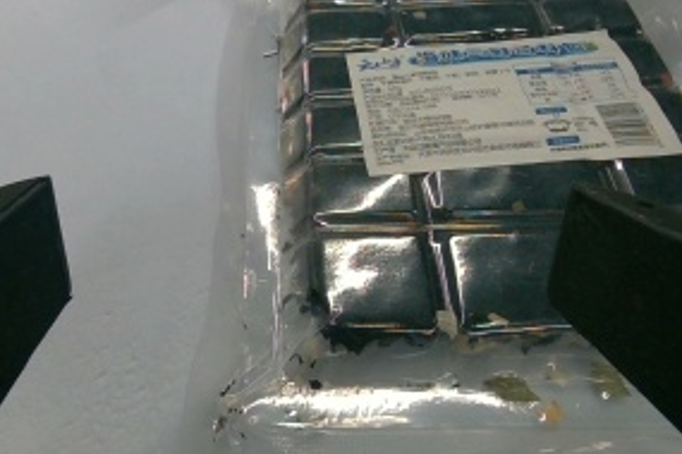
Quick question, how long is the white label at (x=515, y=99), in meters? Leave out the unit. 0.092
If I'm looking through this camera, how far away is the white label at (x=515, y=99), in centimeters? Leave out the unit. 16.5
